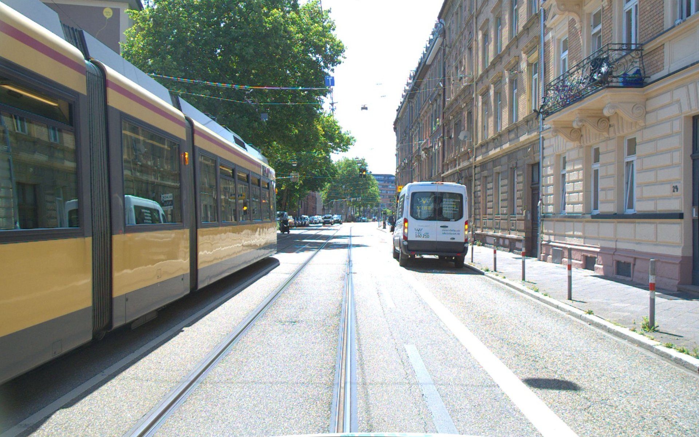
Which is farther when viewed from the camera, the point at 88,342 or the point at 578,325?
the point at 578,325

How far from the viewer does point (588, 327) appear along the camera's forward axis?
8653 mm

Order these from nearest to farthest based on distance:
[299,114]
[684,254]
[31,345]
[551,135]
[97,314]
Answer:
[31,345] < [97,314] < [684,254] < [551,135] < [299,114]

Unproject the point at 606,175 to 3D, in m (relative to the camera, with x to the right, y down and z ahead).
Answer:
(6.57, -0.98, 15.38)

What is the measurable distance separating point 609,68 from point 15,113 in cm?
1214

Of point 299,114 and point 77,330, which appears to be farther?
point 299,114

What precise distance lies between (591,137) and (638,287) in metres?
5.08

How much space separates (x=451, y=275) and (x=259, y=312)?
25.2 ft

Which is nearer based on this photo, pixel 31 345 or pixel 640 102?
pixel 31 345

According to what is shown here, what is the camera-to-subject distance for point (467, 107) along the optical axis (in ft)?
110

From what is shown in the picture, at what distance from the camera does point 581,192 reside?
17.0 m

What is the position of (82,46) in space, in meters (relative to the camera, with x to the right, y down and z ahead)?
(-2.78, -1.63, 5.99)

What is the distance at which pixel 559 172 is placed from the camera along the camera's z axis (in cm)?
1919

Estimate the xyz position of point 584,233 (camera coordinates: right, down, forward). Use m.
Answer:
(6.49, 0.50, 16.63)

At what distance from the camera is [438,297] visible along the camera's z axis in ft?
37.2

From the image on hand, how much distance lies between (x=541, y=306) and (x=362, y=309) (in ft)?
11.0

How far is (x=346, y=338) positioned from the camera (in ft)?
25.0

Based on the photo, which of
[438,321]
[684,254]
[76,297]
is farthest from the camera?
[684,254]

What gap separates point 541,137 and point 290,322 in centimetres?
1438

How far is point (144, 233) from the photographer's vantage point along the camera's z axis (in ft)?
23.1

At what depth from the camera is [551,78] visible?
19.7 metres

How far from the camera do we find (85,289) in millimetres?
5498

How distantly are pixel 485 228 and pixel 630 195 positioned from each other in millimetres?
14743
